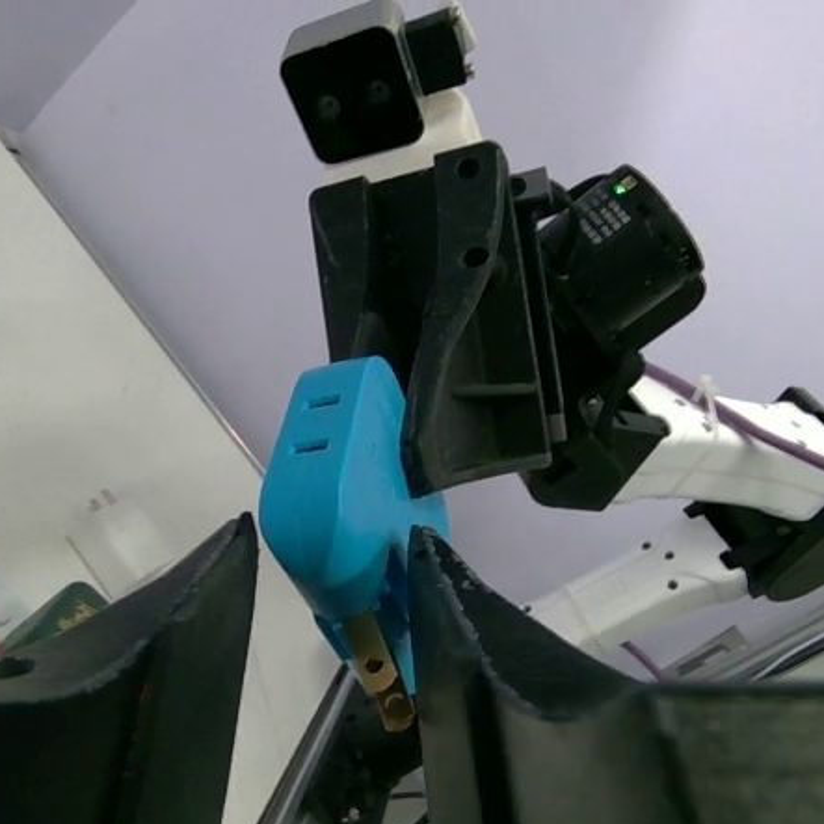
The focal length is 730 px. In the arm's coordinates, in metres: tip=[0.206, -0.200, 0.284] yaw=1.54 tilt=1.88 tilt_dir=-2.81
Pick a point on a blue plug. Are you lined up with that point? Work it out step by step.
Blue plug: pixel (335, 491)
Spot straight below the gripper: (331, 537)
Error right in the image ≈ -0.013 m
Error up in the image ≈ -0.015 m, ignoring height (the point only appears above the landing spot because of the viewpoint)
Image right, in the arm's axes = (cos(yaw), sin(yaw)) = (cos(1.54), sin(1.54)) = (0.031, 1.000)
Image up, in the arm's axes = (-sin(yaw), cos(yaw)) = (-1.000, 0.031)
Move = error right × image right + error up × image up = -0.013 × (0.031, 1.000) + (-0.015) × (-1.000, 0.031) = (0.015, -0.013) m
New position = tip + move = (0.206, -0.200) + (0.015, -0.013) = (0.221, -0.213) m
Distance to move = √(0.015² + (-0.013)²) = 0.01985 m
Lined up (within 0.02 m)? 0.01985 < 0.02, so yes
